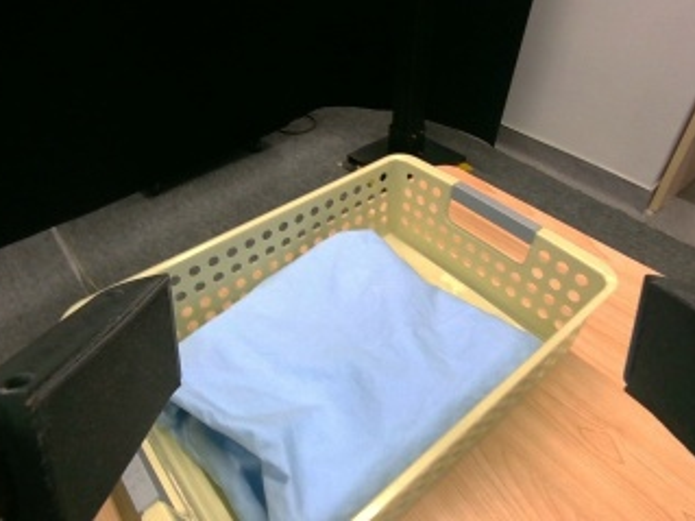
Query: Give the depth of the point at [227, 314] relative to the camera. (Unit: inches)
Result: 13.5 inches
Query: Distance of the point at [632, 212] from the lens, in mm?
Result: 1457 millimeters
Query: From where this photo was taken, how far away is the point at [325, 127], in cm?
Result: 186.5 centimeters
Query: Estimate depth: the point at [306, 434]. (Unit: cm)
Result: 25.5 centimeters
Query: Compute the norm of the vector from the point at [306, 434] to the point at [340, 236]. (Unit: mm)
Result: 172 millimeters
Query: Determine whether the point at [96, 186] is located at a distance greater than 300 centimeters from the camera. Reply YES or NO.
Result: NO
